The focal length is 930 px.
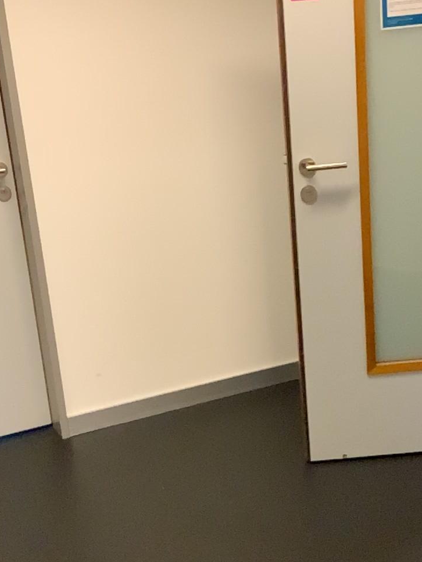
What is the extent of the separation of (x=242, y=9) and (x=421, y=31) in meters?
0.88

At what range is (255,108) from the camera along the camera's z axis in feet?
11.7

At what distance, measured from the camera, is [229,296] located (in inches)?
145

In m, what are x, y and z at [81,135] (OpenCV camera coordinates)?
(-0.46, -0.51, 3.27)

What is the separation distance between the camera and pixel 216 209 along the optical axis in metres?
3.57

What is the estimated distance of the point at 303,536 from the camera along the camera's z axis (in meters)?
2.69

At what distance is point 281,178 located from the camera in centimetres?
346

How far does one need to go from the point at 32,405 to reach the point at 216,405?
71 cm

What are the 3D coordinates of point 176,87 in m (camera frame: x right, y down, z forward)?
(-0.12, -0.70, 3.39)

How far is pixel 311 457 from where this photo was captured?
3.08 m

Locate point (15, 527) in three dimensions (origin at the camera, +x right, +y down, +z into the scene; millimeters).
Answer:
(-606, 766, 2882)

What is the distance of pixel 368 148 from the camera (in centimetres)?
286

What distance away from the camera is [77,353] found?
3471 millimetres

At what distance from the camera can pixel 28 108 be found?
3.17 metres
